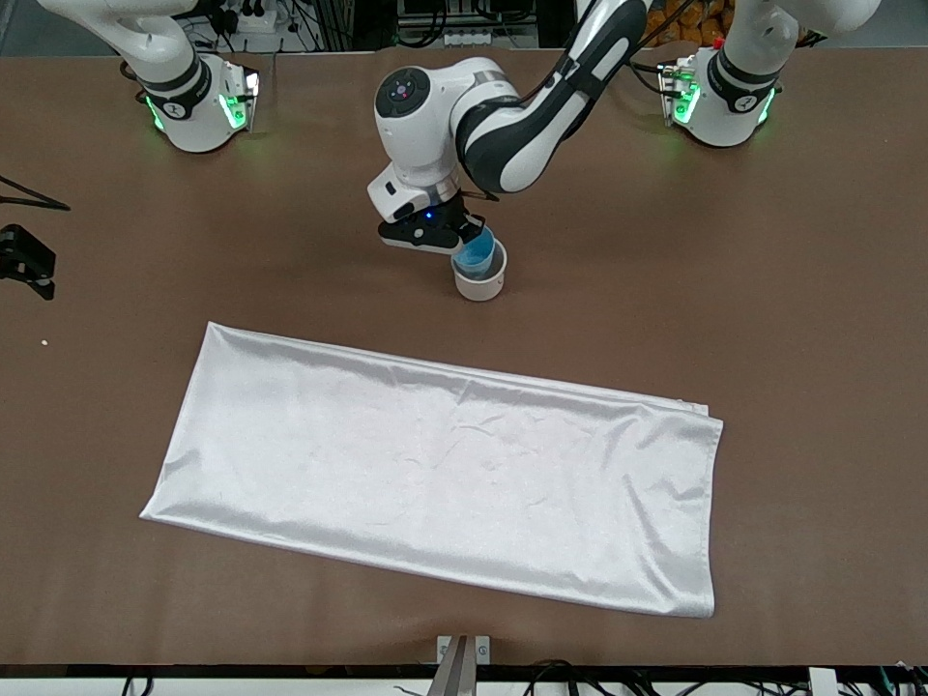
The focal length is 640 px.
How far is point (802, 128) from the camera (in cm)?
127.0
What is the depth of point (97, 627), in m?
0.979
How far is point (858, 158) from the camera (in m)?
1.239
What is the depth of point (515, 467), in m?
1.042
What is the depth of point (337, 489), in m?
1.039
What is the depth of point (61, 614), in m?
0.987
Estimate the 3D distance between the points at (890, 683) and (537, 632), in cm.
52.3
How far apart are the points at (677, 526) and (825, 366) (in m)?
0.394
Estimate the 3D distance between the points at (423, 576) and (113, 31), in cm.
98.9
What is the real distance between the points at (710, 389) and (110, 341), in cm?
105.6
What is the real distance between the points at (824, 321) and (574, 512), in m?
0.564
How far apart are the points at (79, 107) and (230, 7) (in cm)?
116.5
